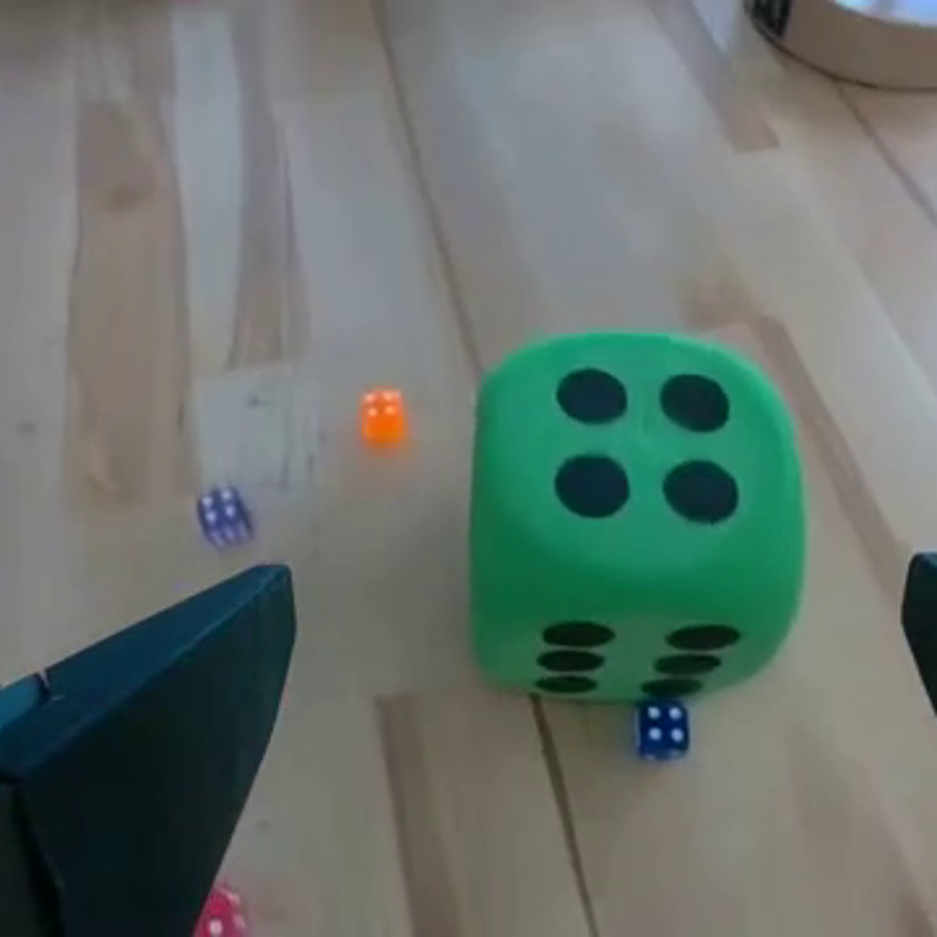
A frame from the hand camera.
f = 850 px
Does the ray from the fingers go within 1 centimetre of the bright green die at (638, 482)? no
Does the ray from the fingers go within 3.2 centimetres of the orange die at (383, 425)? no
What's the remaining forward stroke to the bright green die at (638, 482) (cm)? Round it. about 9 centimetres
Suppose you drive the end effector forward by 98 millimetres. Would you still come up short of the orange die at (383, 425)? yes
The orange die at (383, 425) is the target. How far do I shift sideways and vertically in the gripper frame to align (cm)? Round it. 6 centimetres left and 3 centimetres down
